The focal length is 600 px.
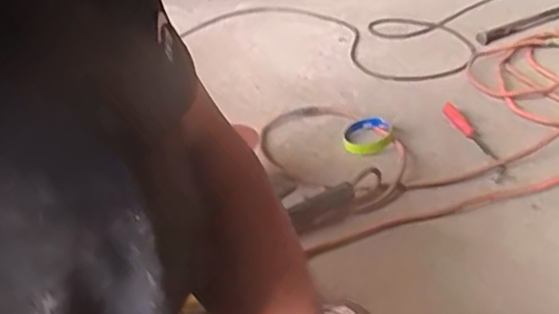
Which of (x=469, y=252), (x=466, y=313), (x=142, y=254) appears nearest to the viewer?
(x=142, y=254)

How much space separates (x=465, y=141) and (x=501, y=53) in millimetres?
326

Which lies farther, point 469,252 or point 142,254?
point 469,252

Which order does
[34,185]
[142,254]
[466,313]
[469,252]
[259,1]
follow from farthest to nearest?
[259,1] > [469,252] > [466,313] > [142,254] > [34,185]

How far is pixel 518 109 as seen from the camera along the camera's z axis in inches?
40.56

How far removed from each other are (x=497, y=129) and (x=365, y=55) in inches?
15.41

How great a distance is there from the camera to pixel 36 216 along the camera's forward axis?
22.0 centimetres

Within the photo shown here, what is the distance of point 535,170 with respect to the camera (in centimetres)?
88.5

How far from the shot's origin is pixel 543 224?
80.6 centimetres

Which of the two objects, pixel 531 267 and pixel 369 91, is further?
pixel 369 91

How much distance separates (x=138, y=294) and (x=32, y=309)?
0.045 m

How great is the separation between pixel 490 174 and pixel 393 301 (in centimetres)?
29.3

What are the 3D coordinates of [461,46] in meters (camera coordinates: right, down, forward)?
(0.379, -0.230, 1.247)

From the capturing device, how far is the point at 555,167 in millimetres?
886

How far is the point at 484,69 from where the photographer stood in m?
1.142

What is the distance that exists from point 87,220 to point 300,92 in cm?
94.5

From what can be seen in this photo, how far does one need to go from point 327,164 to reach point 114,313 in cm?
73.2

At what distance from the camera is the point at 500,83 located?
1.091 metres

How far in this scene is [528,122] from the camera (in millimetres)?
1002

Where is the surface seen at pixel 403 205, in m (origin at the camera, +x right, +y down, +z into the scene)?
(0.178, 0.070, 0.858)

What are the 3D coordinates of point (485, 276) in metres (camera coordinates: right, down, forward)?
(0.248, 0.144, 0.720)

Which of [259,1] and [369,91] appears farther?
[259,1]

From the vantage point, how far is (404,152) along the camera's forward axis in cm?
95.2
